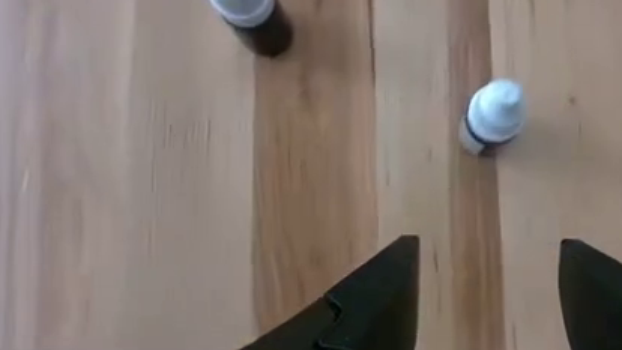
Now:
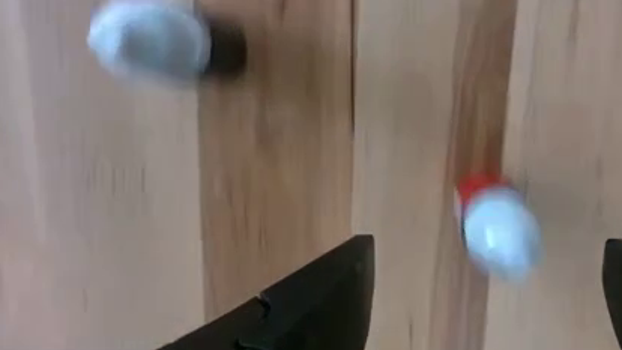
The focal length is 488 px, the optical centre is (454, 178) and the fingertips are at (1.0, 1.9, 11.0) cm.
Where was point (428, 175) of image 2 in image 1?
[435, 109]
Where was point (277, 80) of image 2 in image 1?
[315, 53]
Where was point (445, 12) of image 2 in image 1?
out of view
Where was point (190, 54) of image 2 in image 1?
out of view
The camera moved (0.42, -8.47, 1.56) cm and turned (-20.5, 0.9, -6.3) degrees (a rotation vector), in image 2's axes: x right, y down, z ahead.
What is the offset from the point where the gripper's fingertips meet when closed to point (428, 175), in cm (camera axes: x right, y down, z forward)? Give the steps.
Match in image 1: (435, 109)
Lens distortion: small
Corrected for the turn = (435, 109) rotated by (20.5, -0.9, 6.3) degrees = (444, -90)
Parallax in y = -90 - 175 = -265 px
Pixels from centre = -90 - 178 = -268 px
Depth = (focal length * move down - pixels from centre * move ahead) / parallax = (488 * (-8.47) - (-268) * 1.56) / (-265) = (-4133.36 - (-418.08)) / (-265) = -3715.28 / (-265) = 14.0 cm
Right of the camera = (x - centre x) * depth / focal length = (428 - 454) * 14.0 / 488 = -0.7 cm
Down from the camera = (y - centre y) * depth / focal length = (175 - 178) * 14.0 / 488 = -0.1 cm
Offset = (right, down, depth) - fingertips = (-0.7, -0.1, 14.0) - (1.0, 1.9, 11.0) = (-1.7, -2.0, 3.0) cm
Between the fingers? no
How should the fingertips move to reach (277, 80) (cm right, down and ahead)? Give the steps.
Match in image 1: (315, 53)
Lens distortion: small
Corrected for the turn = (315, 53) rotated by (20.5, -0.9, 6.3) degrees = (308, -182)
Parallax in y = -182 - 80 = -262 px
Pixels from centre = -182 - 178 = -360 px
Depth = (focal length * move down - pixels from centre * move ahead) / parallax = (488 * (-8.47) - (-360) * 1.56) / (-262) = (-4133.36 - (-561.6)) / (-262) = -3571.76 / (-262) = 13.6 cm
Right of the camera = (x - centre x) * depth / focal length = (277 - 454) * 13.6 / 488 = -4.9 cm
Down from the camera = (y - centre y) * depth / focal length = (80 - 178) * 13.6 / 488 = -2.7 cm
Offset = (right, down, depth) - fingertips = (-4.9, -2.7, 13.6) - (1.0, 1.9, 11.0) = (-5.9, -4.6, 2.6) cm
Between the fingers? no
